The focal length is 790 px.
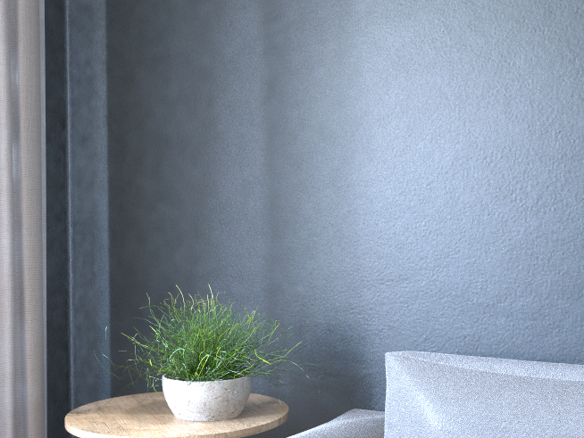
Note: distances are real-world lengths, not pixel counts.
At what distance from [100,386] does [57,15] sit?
133 cm

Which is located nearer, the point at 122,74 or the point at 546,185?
the point at 546,185

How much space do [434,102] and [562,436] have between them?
987mm

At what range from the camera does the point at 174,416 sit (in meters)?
2.09

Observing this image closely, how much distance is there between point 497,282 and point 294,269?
25.2 inches

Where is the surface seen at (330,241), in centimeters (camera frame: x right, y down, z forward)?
(12, 7, 235)

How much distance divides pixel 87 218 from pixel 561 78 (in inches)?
67.1

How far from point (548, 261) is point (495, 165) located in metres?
0.29

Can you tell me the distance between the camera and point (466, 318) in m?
2.12

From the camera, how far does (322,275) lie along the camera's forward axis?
7.76 ft

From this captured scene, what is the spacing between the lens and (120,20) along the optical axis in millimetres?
2815

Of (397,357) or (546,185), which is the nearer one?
(397,357)

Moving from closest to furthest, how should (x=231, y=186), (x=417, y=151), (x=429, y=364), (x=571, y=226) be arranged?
(x=429, y=364)
(x=571, y=226)
(x=417, y=151)
(x=231, y=186)

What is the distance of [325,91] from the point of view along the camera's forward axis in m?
2.37

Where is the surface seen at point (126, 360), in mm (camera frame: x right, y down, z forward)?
(-576, 496, 2779)

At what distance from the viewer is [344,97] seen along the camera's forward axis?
2339 millimetres

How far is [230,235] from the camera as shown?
255 cm

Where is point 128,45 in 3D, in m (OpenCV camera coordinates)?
(-0.56, -0.59, 2.80)

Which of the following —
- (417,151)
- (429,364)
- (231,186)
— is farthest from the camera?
(231,186)

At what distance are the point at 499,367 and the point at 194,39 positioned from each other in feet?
4.88

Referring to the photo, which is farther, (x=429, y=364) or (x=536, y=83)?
(x=536, y=83)

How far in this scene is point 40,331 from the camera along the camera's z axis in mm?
2545

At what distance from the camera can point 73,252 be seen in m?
2.92
